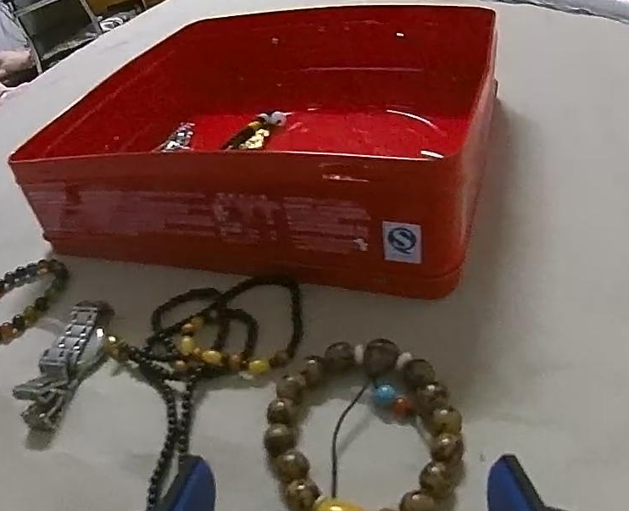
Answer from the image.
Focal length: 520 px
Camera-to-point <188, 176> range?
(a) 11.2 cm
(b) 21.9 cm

(b)

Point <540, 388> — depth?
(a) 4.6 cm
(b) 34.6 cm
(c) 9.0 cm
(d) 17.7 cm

(d)

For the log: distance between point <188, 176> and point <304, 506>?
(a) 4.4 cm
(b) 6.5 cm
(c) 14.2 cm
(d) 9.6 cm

(c)

